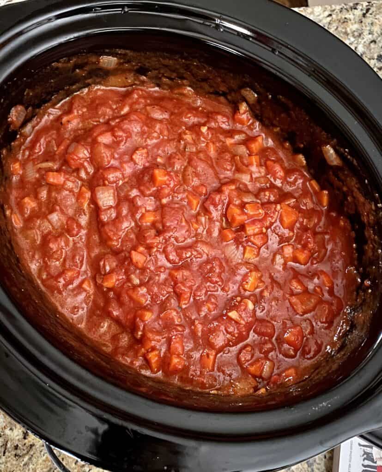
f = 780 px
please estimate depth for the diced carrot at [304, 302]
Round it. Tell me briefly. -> About 54 cm.
